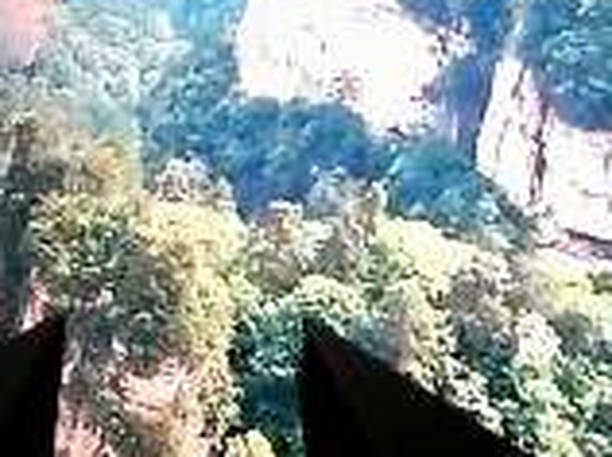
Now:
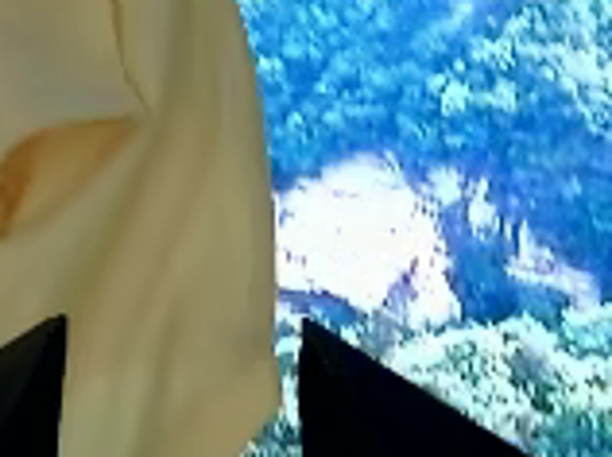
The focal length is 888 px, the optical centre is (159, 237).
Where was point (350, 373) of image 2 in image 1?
on the gripper
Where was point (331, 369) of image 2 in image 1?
on the gripper
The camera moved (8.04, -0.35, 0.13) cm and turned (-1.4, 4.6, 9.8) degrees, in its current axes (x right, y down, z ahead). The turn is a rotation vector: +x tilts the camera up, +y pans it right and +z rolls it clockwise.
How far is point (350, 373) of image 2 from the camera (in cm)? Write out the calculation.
In image 1: it moves with the camera, so can't triangulate
Depth ~ 13.8 cm
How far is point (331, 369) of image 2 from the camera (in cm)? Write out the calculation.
In image 1: it moves with the camera, so can't triangulate
Depth ~ 14.0 cm
